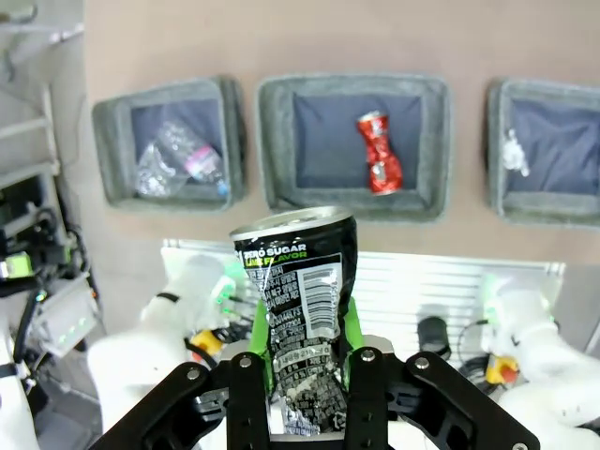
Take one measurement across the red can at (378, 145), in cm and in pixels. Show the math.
Real size ~ 12.8 cm
Opposite edges: (371, 111), (389, 193)
Size in pixels = sqrt((389 - 371)**2 + (193 - 111)**2) = 84 px
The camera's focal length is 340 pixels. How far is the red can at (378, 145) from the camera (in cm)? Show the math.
Distance from the camera = focal length * real size / size in pixels = 340 * 12.8 / 84 = 51.8 cm
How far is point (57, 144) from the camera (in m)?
1.824
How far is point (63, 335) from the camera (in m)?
1.995
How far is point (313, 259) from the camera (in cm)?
11.9
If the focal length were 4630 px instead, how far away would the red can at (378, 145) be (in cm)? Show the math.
Distance from the camera = focal length * real size / size in pixels = 4630 * 12.8 / 84 = 705.5 cm
